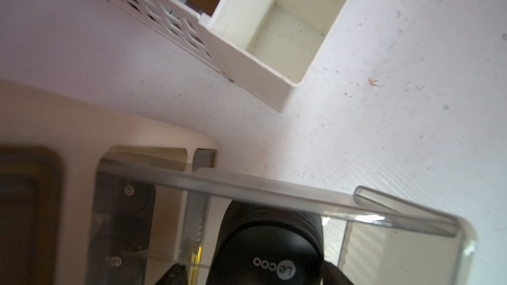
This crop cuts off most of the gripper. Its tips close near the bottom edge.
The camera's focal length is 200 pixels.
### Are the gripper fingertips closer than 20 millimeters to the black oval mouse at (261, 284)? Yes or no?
Yes.

